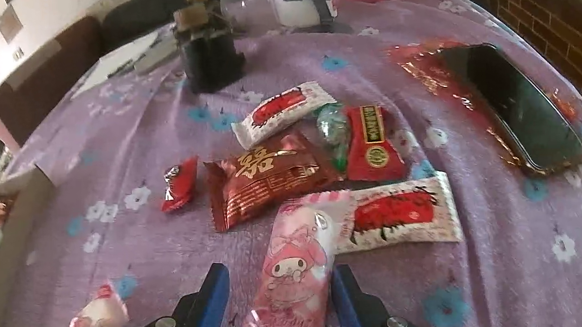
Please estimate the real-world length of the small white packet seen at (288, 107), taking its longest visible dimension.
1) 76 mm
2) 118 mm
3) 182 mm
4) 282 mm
1
